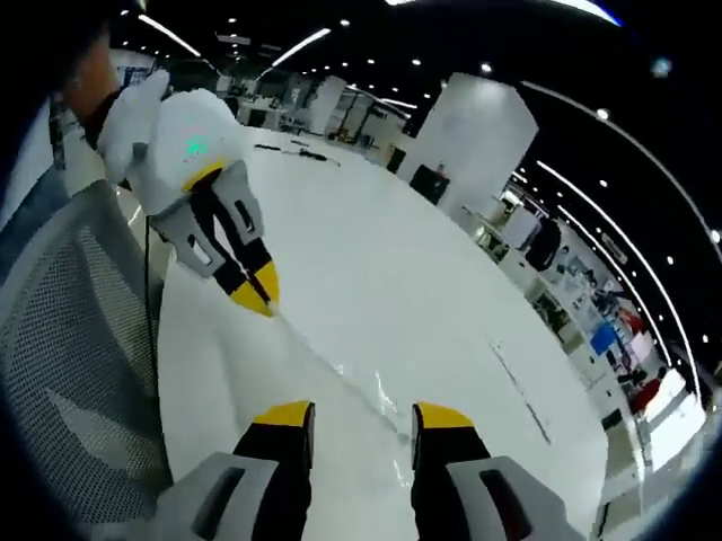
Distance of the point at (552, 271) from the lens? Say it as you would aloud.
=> one hundred eighty-one centimetres
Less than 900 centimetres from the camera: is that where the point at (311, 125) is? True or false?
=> true
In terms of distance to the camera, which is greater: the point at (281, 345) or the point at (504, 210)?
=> the point at (504, 210)
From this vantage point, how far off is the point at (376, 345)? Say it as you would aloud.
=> thirty-two centimetres
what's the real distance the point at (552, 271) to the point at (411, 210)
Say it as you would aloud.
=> one hundred eighty-nine centimetres
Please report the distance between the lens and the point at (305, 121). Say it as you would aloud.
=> four hundred seventy-four centimetres
